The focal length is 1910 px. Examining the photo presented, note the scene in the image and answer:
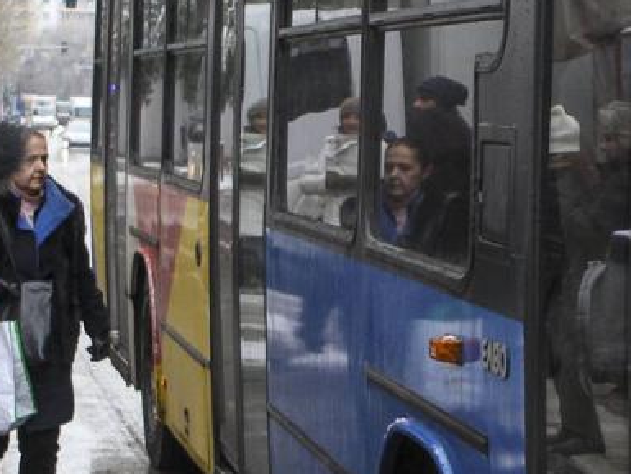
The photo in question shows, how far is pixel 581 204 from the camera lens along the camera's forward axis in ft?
11.1

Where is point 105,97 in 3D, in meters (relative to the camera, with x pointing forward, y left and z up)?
(11.37, 1.23, 0.82)

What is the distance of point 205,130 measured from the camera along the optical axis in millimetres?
7369

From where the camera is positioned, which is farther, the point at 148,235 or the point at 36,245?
the point at 148,235

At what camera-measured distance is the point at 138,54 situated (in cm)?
969

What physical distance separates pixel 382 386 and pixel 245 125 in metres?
2.10

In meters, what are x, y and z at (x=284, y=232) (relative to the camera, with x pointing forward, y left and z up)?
(5.86, 0.09, 0.01)

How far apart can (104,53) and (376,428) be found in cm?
710

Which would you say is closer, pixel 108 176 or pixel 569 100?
pixel 569 100

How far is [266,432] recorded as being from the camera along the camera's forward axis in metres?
6.45

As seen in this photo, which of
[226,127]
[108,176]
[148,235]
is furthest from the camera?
[108,176]

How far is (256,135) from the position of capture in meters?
6.42

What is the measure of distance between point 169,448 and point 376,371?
4.61m

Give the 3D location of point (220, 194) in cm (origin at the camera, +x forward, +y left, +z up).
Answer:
(705, 35, 16)

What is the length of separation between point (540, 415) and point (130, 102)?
21.7ft

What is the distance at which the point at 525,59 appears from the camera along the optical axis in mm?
3662

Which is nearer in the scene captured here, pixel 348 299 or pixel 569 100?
pixel 569 100

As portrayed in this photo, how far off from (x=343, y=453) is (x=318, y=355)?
393 mm

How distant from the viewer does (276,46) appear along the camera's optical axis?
6.06 metres

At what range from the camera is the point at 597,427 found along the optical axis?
3275 mm

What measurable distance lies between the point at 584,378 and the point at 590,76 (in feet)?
1.74

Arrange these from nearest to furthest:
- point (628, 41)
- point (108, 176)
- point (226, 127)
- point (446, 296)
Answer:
point (628, 41) < point (446, 296) < point (226, 127) < point (108, 176)

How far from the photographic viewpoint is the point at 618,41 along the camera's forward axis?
3.24 meters
